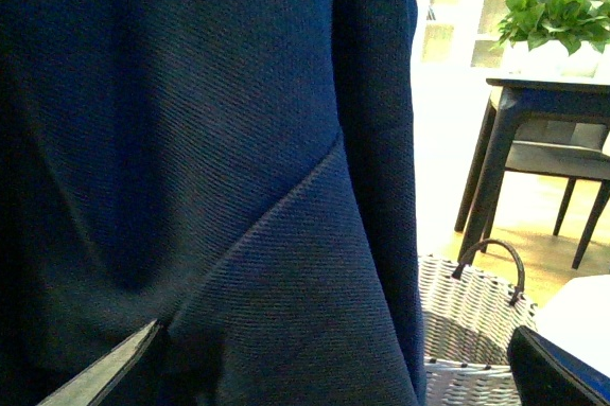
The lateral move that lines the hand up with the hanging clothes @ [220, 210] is 24 mm to the left.
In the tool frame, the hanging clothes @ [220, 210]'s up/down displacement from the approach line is 35 mm up.
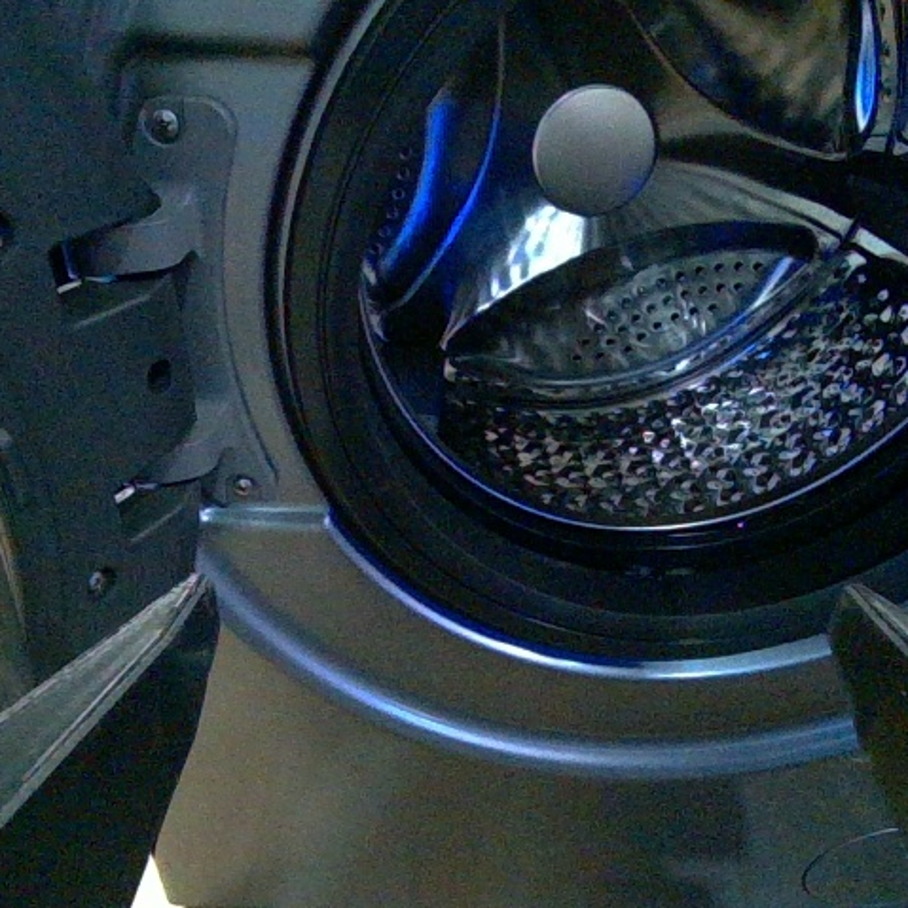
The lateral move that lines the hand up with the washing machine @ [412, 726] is 29 mm to the left.
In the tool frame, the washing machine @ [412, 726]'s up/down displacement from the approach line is 265 mm down.
